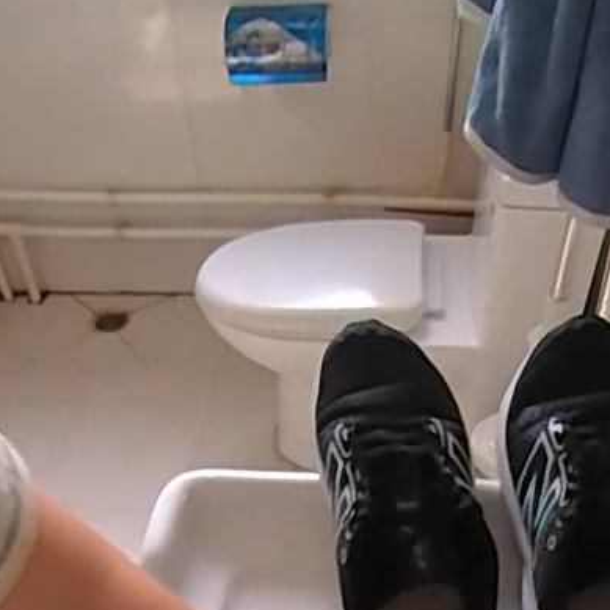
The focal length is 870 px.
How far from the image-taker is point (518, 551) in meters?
0.555

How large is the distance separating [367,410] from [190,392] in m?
1.736

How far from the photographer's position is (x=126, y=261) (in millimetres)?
2321

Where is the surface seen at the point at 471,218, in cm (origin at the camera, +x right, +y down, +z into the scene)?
(40.1, -20.7, 212.2)

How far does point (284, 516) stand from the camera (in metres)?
0.608

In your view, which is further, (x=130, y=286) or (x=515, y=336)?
(x=130, y=286)

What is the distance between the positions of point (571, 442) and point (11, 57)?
206.1cm

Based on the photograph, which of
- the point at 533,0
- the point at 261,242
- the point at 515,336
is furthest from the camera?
the point at 261,242

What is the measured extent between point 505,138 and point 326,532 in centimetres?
29.1

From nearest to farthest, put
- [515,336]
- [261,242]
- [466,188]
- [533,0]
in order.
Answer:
[533,0], [515,336], [261,242], [466,188]

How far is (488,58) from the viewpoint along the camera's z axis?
1.628 feet

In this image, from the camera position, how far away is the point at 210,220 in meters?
2.273

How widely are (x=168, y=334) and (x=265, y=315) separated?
2.801 feet

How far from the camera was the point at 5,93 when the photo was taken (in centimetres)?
224.2

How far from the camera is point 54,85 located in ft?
7.432

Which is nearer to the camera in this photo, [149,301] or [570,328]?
[570,328]

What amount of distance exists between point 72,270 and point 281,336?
1001 millimetres

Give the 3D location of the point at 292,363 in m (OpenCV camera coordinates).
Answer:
(-0.022, 0.104, 1.557)

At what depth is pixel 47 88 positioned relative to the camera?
2.266 meters

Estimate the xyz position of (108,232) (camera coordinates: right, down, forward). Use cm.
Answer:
(-51.3, -18.8, 230.9)

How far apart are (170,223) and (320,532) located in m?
1.765

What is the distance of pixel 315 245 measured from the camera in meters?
1.755

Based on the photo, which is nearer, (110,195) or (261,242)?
(261,242)
